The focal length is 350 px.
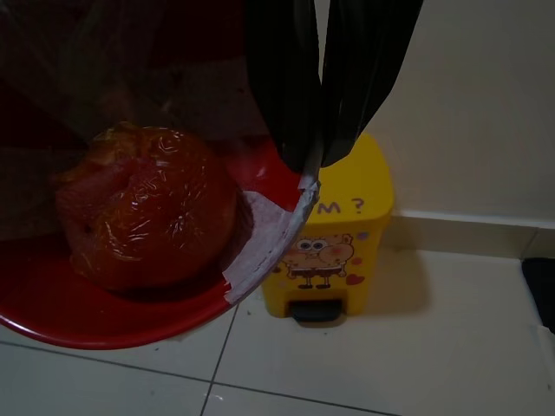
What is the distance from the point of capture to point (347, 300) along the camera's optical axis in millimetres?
550

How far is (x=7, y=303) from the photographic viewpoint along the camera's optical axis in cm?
10.8

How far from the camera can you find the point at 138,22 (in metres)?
0.144

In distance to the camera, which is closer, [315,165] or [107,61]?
[315,165]

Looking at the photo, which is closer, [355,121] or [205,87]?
[355,121]

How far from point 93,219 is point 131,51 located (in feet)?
0.255

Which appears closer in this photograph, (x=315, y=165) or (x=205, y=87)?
(x=315, y=165)

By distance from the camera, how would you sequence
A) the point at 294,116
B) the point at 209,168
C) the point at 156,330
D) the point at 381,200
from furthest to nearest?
the point at 381,200
the point at 209,168
the point at 156,330
the point at 294,116

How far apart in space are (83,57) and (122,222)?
8.1 cm

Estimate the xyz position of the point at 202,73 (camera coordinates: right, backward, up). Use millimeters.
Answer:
(-33, -151, 62)

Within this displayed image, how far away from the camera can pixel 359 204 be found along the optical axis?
417 mm

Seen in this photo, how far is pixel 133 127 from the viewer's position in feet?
0.459

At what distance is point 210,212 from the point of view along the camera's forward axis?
131mm

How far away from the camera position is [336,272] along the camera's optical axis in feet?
1.616

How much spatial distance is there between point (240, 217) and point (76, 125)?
0.296 feet

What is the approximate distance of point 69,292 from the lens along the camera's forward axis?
126 mm

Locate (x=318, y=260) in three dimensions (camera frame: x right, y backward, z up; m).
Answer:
(0.056, -0.471, -0.064)

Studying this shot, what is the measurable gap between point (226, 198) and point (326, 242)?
1.050 feet

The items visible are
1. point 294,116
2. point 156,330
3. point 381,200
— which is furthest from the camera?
point 381,200

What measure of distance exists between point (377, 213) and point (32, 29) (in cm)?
35.3

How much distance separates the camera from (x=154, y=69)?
15.3 cm

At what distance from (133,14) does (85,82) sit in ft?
0.124

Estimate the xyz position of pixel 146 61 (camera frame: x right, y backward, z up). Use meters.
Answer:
(-0.059, -0.153, 0.068)
